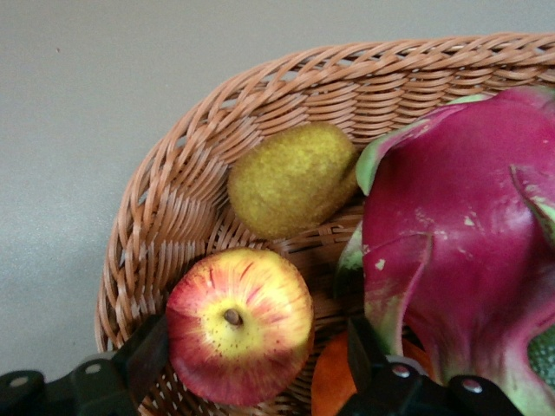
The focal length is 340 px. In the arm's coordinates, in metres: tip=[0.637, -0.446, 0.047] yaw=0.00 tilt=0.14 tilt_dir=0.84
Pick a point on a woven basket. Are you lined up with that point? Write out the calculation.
Woven basket: pixel (174, 198)
Going straight down, the gripper lands at: (259, 338)
Error right in the picture ~ -0.038 m
Error up in the picture ~ 0.068 m
Picture right, in the arm's axes = (cos(yaw), sin(yaw)) = (cos(0.00), sin(0.00)) = (1.000, 0.000)
Picture up, in the arm's axes = (-sin(yaw), cos(yaw)) = (0.000, 1.000)
Move = error right * picture right + error up * picture up = -0.038 * (1.000, 0.000) + 0.068 * (0.000, 1.000) = (-0.038, 0.068) m
Goal = tip + move = (0.637, -0.446) + (-0.038, 0.068) = (0.599, -0.378) m
Length of the move = sqrt((-0.038)**2 + 0.068**2) = 0.078 m
Lined up (within 0.02 m)? 0.078 >= 0.02, so no
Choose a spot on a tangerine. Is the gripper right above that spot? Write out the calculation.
Tangerine: pixel (335, 382)
Going straight down, the gripper lands at: (259, 338)
Error right in the picture ~ 0.035 m
Error up in the picture ~ -0.020 m
Picture right, in the arm's axes = (cos(yaw), sin(yaw)) = (cos(0.00), sin(0.00)) = (1.000, 0.000)
Picture up, in the arm's axes = (-sin(yaw), cos(yaw)) = (0.000, 1.000)
Move = error right * picture right + error up * picture up = 0.035 * (1.000, 0.000) + (-0.020) * (0.000, 1.000) = (0.035, -0.020) m
Goal = tip + move = (0.637, -0.446) + (0.035, -0.020) = (0.672, -0.466) m
Length of the move = sqrt(0.035**2 + (-0.020)**2) = 0.040 m
Lined up (within 0.02 m)? 0.040 >= 0.02, so no
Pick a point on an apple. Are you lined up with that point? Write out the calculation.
Apple: pixel (238, 326)
Going straight down, the gripper lands at: (259, 338)
Error right in the picture ~ -0.010 m
Error up in the picture ~ 0.012 m
Picture right, in the arm's axes = (cos(yaw), sin(yaw)) = (cos(0.00), sin(0.00)) = (1.000, 0.000)
Picture up, in the arm's axes = (-sin(yaw), cos(yaw)) = (0.000, 1.000)
Move = error right * picture right + error up * picture up = -0.010 * (1.000, 0.000) + 0.012 * (0.000, 1.000) = (-0.010, 0.012) m
Goal = tip + move = (0.637, -0.446) + (-0.010, 0.012) = (0.627, -0.434) m
Length of the move = sqrt((-0.010)**2 + 0.012**2) = 0.016 m
Lined up (within 0.02 m)? 0.016 < 0.02, so yes
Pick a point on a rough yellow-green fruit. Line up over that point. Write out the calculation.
Rough yellow-green fruit: pixel (292, 178)
Going straight down, the gripper lands at: (259, 338)
Error right in the picture ~ 0.015 m
Error up in the picture ~ 0.076 m
Picture right, in the arm's axes = (cos(yaw), sin(yaw)) = (cos(0.00), sin(0.00)) = (1.000, 0.000)
Picture up, in the arm's axes = (-sin(yaw), cos(yaw)) = (0.000, 1.000)
Move = error right * picture right + error up * picture up = 0.015 * (1.000, 0.000) + 0.076 * (0.000, 1.000) = (0.015, 0.076) m
Goal = tip + move = (0.637, -0.446) + (0.015, 0.076) = (0.652, -0.370) m
Length of the move = sqrt(0.015**2 + 0.076**2) = 0.077 m
Lined up to begin with (within 0.02 m)? 0.077 >= 0.02, so no
